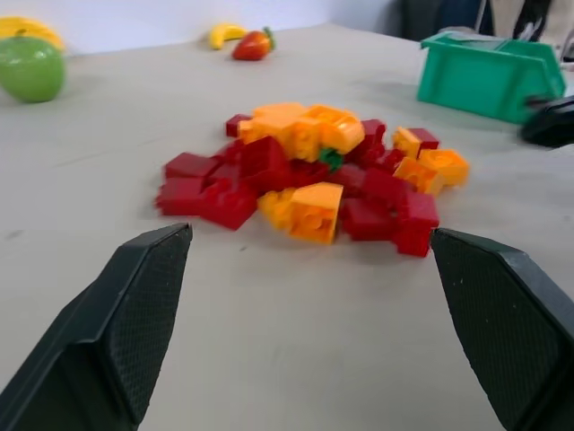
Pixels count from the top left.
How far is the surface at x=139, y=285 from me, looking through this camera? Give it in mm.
Roughly 67 millimeters.
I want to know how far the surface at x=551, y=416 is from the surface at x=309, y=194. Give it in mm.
The distance is about 192 millimeters.
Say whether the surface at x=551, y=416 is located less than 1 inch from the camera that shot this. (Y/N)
N
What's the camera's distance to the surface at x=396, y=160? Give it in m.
About 0.307 meters from the camera.
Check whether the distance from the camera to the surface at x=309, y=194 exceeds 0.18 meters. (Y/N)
Y
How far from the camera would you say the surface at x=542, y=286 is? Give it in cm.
Approximately 6.5 centimeters.
